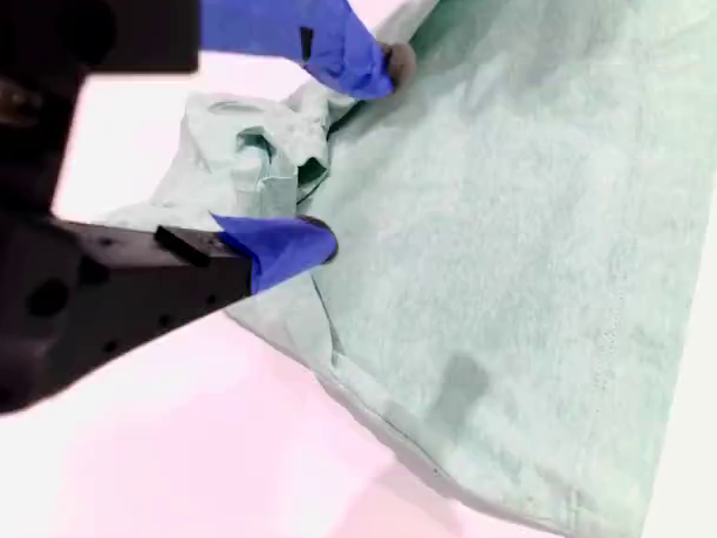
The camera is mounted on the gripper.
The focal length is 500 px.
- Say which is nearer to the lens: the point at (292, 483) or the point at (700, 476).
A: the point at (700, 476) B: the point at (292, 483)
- A
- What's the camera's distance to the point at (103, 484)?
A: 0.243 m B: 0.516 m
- A
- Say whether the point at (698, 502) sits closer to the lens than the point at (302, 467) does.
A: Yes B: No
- A
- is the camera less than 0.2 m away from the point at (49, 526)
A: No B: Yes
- A
